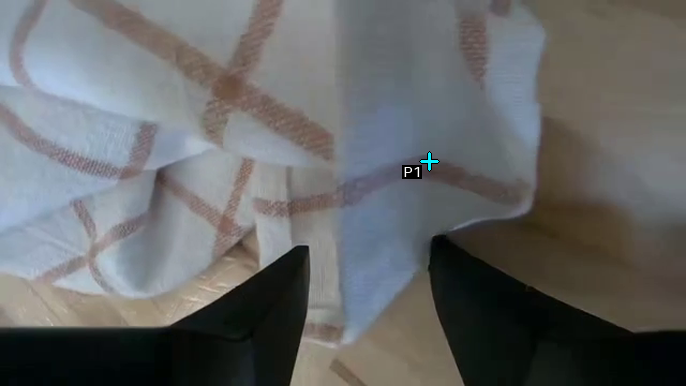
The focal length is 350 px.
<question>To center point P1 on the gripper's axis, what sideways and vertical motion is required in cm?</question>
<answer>1 to the right / 3 up</answer>
